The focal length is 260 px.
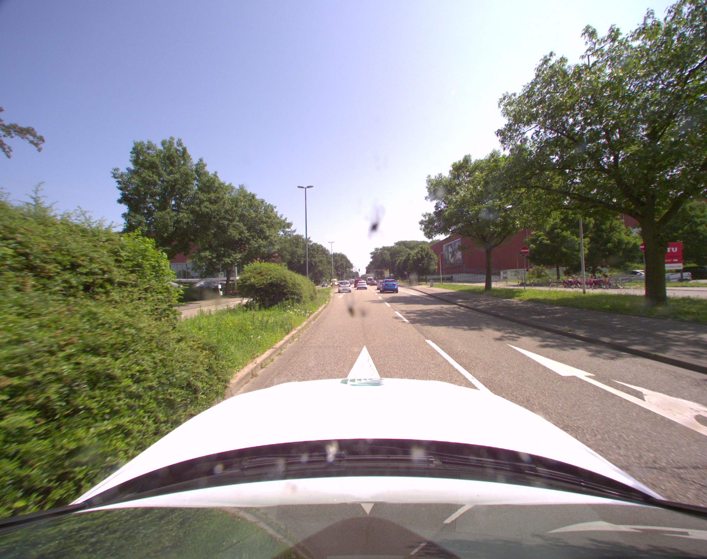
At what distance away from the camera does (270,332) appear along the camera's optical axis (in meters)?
6.32

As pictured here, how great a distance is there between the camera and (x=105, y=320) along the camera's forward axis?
218 centimetres

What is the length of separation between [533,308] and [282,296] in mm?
10267

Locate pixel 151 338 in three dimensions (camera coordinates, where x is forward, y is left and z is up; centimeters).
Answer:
(244, 191, -55)

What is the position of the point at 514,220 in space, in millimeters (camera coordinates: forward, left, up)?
(14645, -8623, 3105)

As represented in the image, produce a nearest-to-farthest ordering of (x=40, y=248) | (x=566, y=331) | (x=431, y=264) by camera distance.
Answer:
(x=40, y=248) → (x=566, y=331) → (x=431, y=264)

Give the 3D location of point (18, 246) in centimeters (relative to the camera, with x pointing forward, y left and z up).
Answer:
(216, 277, 25)

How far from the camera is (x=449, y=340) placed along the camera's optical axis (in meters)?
6.42

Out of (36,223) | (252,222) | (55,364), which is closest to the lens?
(55,364)

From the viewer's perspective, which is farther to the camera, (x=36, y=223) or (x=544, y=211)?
(x=544, y=211)

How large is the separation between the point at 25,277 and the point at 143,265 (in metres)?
1.66

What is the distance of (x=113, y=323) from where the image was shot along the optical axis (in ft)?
7.23

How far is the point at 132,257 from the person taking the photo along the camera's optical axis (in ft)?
11.4

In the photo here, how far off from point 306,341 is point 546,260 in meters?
31.3

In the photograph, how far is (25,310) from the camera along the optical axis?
172 centimetres

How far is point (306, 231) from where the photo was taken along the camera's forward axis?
24424 mm

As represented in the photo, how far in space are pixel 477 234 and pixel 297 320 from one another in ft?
52.4

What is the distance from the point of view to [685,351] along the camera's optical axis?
15.4 feet

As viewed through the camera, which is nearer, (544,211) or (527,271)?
(544,211)

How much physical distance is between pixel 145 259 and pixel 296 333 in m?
4.20

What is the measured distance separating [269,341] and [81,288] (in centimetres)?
326

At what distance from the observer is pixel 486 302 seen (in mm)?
14498
